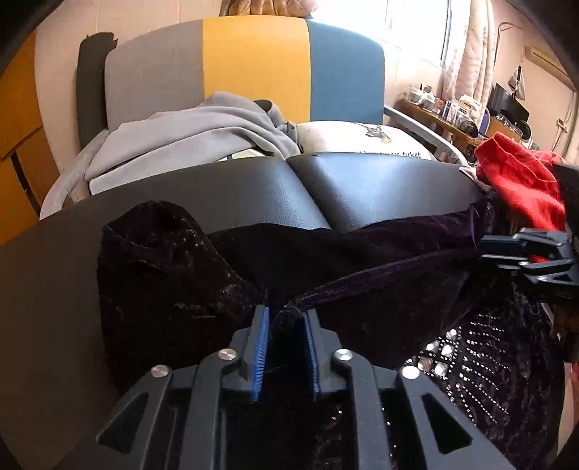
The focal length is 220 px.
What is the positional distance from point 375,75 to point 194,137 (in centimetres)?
86.4

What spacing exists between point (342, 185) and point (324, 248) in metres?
0.144

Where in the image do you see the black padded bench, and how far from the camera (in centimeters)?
[380, 180], 29.7 centimeters

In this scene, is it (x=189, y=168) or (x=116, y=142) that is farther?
(x=116, y=142)

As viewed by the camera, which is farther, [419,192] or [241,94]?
[241,94]

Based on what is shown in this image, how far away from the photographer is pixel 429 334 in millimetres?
132

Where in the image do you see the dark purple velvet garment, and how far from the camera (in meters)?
(380, 282), 0.147 meters

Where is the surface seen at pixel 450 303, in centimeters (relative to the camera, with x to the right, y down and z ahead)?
(13.8, 4.3, 14.5)

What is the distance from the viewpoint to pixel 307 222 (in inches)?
8.81

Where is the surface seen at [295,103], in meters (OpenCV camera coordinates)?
(0.047, -0.560, 0.719)

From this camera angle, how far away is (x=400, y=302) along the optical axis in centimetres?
14.3

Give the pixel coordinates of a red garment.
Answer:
(518, 177)

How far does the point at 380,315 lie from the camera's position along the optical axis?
0.139 metres

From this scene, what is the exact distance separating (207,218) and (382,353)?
19.9cm

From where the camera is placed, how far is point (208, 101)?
0.588 m

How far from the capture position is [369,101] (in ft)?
2.619

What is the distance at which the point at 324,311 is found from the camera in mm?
136

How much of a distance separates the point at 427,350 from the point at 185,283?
0.178 m

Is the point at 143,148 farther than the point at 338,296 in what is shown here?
Yes

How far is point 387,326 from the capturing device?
13.5 cm
